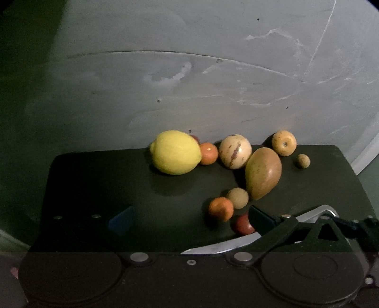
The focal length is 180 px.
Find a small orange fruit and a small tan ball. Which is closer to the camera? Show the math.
Small orange fruit: pixel (208, 153), depth ≈ 25.5 cm
Small tan ball: pixel (303, 161), depth ≈ 29.9 cm
Compare the depths: 25.5 < 29.9
Closer to the camera: small orange fruit
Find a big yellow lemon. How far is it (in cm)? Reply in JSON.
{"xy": [176, 152], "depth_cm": 21.9}
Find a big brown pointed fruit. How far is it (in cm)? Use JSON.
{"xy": [263, 172], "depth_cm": 22.6}
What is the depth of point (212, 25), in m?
0.150
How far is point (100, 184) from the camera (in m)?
0.216
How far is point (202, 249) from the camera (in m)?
0.172
